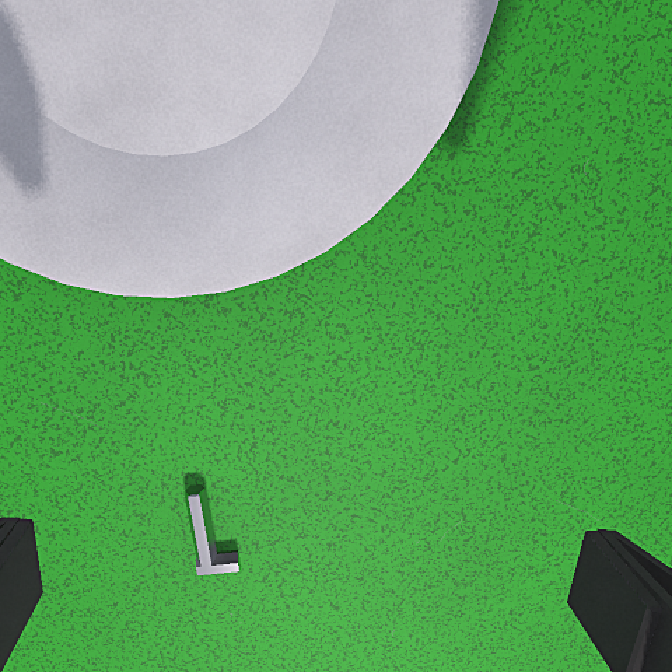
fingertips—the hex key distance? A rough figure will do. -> 10 centimeters.
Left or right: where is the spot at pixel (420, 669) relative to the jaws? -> Right.
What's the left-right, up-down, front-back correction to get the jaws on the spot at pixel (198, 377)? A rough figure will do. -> 3 centimeters left, 0 centimeters up, 8 centimeters forward.
